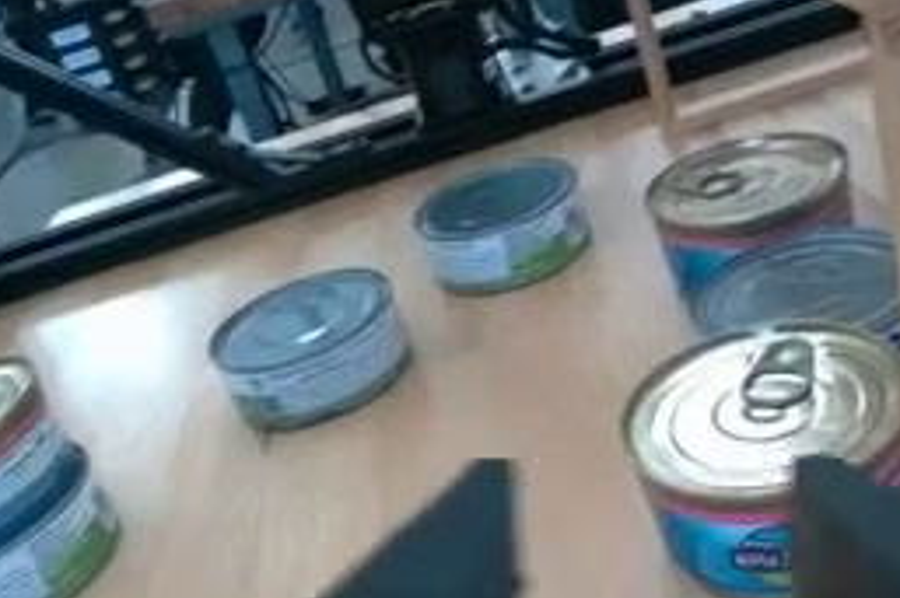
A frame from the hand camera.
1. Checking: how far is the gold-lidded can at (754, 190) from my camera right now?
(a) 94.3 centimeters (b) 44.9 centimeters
b
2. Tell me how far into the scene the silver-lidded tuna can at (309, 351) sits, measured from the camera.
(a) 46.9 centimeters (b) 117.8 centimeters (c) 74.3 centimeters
a
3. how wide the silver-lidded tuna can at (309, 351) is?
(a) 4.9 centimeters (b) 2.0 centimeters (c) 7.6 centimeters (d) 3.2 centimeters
c
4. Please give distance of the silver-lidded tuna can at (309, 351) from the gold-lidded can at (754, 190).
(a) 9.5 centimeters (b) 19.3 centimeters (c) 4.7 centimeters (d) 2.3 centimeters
b
